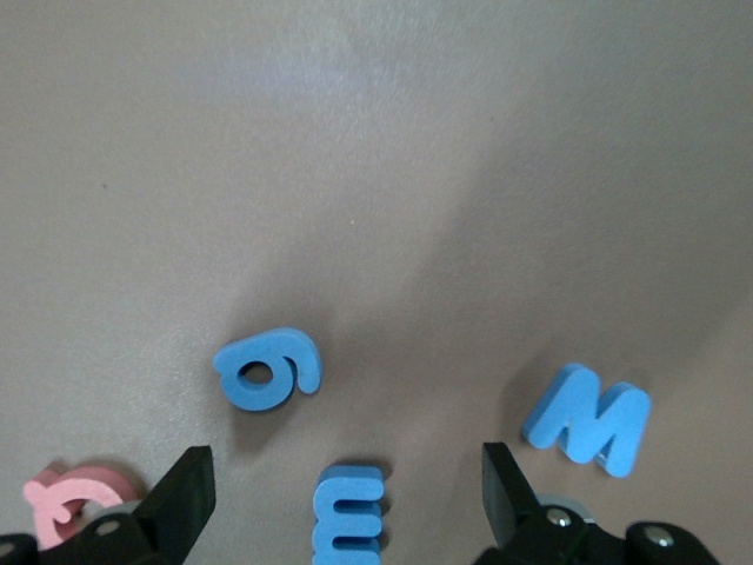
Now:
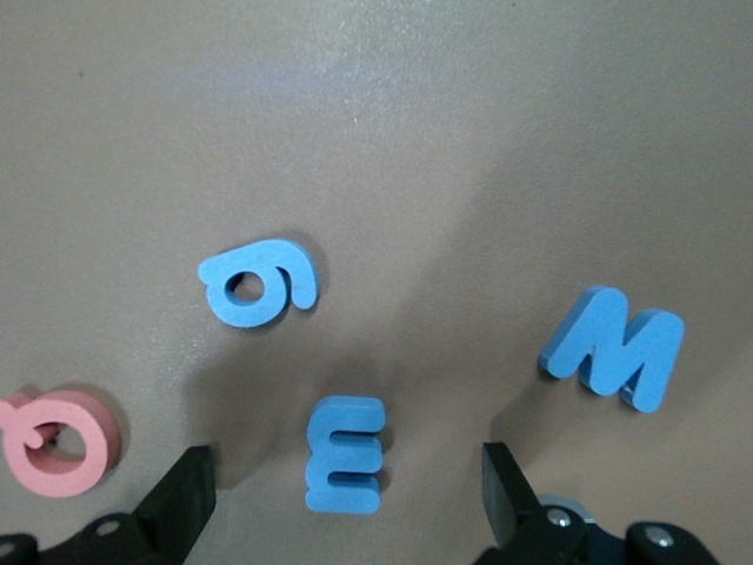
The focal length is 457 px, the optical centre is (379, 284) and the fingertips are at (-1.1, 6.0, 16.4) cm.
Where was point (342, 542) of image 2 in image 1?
out of view
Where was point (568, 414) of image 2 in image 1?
[550, 478]
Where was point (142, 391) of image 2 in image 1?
[161, 466]
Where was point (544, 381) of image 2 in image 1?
[526, 450]
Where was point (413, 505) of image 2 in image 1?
[410, 561]
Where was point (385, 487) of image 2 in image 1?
[384, 547]
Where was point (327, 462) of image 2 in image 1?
[332, 528]
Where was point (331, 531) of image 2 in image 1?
out of view
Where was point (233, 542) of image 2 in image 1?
out of view
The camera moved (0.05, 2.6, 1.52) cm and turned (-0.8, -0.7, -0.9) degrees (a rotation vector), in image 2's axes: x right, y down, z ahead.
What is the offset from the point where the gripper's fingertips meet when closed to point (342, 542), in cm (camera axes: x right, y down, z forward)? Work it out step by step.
Same point in image 1: out of view, so can't triangulate
Depth by eye: about 15.4 cm
Right of the camera = (x - centre x) * depth / focal length = (342 - 379) * 15.4 / 457 = -1.2 cm
Down from the camera = (y - centre y) * depth / focal length = (542 - 284) * 15.4 / 457 = 8.7 cm
From the fingertips = (right, down, depth) - fingertips = (-1.2, 8.7, 15.4) - (-1.1, 6.0, 16.4) = (-0.1, 2.7, -1.0) cm
Is that point where the fingertips would close? no
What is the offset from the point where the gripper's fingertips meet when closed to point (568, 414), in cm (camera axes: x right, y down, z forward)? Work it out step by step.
Same point in image 1: (550, 478)
Lens distortion: small
With the camera's turn undone = (550, 478) rotated by (0.8, 0.7, 0.9) degrees = (552, 474)
Shift in y = 474 - 414 = 60 px
Pixels from centre = 474 - 284 = 190 px
Depth = (focal length * move down - pixels from centre * move ahead) / shift = (457 * 2.6 - 190 * 1.52) / 60 = (1188.2 - 288.8) / 60 = 899.4 / 60 = 15.0 cm
Right of the camera = (x - centre x) * depth / focal length = (568 - 379) * 15.0 / 457 = 6.2 cm
Down from the camera = (y - centre y) * depth / focal length = (414 - 284) * 15.0 / 457 = 4.3 cm
From the fingertips = (right, down, depth) - fingertips = (6.2, 4.3, 15.0) - (-1.1, 6.0, 16.4) = (7.3, -1.7, -1.4) cm
Is that point where the fingertips would close? no
